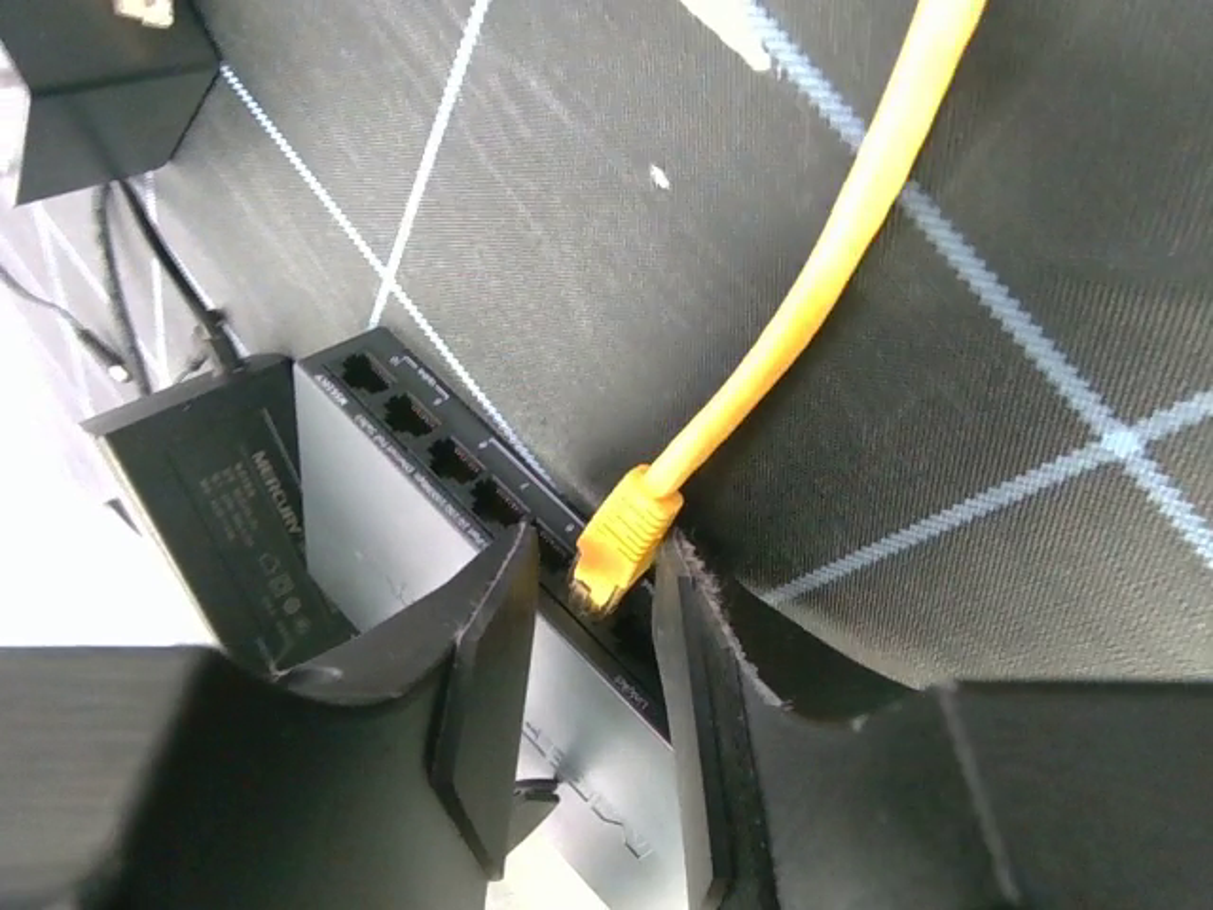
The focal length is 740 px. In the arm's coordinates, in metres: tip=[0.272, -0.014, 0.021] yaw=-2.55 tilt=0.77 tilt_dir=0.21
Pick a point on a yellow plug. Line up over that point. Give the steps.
Yellow plug: at (620, 539)
Where the gripper would land: (595, 543)
Gap right in the picture ≈ 0.008 m
Gap up in the picture ≈ 0.008 m
Picture right, in the arm's axes = (cos(yaw), sin(yaw)) = (cos(-2.55), sin(-2.55)) = (-0.830, -0.558)
Picture up, in the arm's axes = (-sin(yaw), cos(yaw)) = (0.558, -0.830)
Move = gap right × picture right + gap up × picture up = 0.008 × (-0.830, -0.558) + 0.008 × (0.558, -0.830) = (-0.002, -0.011) m
Target = tip + move = (0.272, -0.014) + (-0.002, -0.011) = (0.270, -0.025) m
Distance to move = √((-0.002)² + (-0.011)²) = 0.011 m
Lined up before moving (within 0.02 m)? 0.011 < 0.02, so yes
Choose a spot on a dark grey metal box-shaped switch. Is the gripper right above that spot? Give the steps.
Dark grey metal box-shaped switch: at (103, 90)
Where the gripper would land: (595, 543)
Gap right in the picture ≈ -0.131 m
Gap up in the picture ≈ 0.072 m
Picture right, in the arm's axes = (cos(yaw), sin(yaw)) = (cos(-2.55), sin(-2.55)) = (-0.830, -0.558)
Picture up, in the arm's axes = (-sin(yaw), cos(yaw)) = (0.558, -0.830)
Move = gap right × picture right + gap up × picture up = -0.131 × (-0.830, -0.558) + 0.072 × (0.558, -0.830) = (0.149, 0.013) m
Target = tip + move = (0.272, -0.014) + (0.149, 0.013) = (0.421, -0.001) m
Distance to move = √(0.149² + 0.013²) = 0.150 m
Lined up (within 0.02 m)? 0.150 ≥ 0.02, so no
